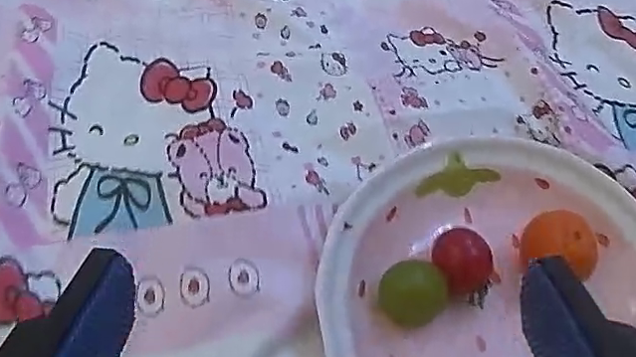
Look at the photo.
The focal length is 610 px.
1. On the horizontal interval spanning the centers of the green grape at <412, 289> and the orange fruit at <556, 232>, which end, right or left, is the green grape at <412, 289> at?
left
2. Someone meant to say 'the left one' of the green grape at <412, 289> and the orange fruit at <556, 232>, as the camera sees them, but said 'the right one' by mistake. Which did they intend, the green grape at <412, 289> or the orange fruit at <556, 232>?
the green grape
